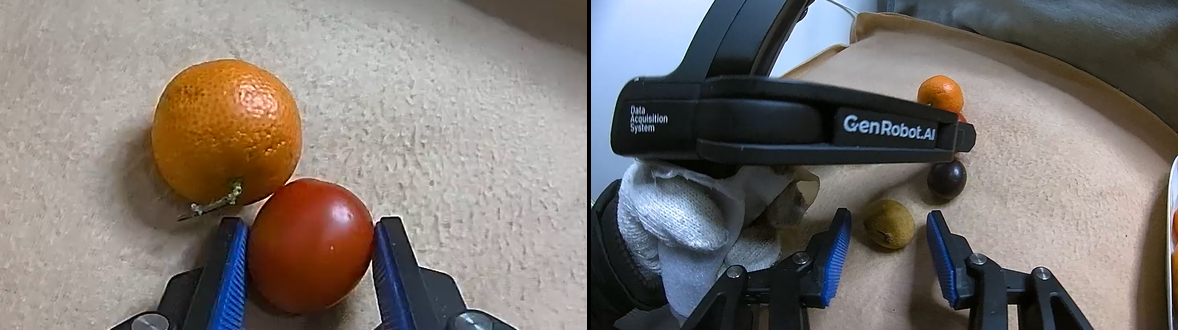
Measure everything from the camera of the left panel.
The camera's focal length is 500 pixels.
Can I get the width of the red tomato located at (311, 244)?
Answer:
30mm
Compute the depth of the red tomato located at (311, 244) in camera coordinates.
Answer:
108mm
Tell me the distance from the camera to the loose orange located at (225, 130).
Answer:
105mm
